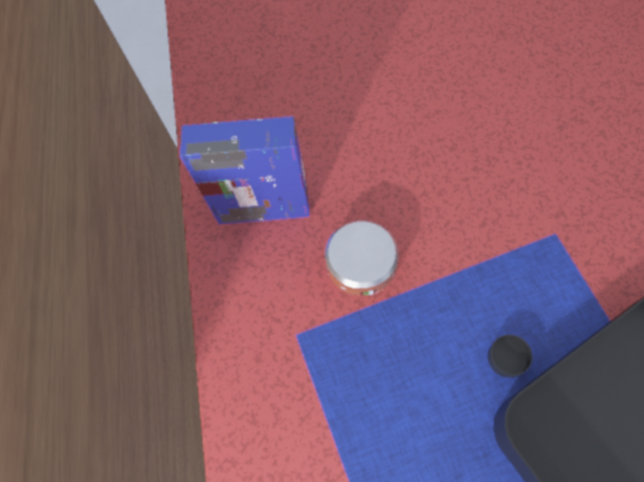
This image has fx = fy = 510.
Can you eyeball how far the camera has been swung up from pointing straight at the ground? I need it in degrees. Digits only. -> 25
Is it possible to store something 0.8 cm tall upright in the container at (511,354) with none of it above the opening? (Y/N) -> Y
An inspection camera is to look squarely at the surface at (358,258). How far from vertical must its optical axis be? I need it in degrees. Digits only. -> 0
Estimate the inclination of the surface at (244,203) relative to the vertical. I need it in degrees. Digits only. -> 0
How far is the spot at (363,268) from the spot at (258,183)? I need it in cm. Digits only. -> 15.0
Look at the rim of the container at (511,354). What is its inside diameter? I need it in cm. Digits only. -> 4.2
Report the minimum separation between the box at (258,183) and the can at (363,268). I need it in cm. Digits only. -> 4.9
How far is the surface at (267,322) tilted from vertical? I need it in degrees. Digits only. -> 90
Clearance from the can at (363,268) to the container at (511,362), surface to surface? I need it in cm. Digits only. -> 13.3
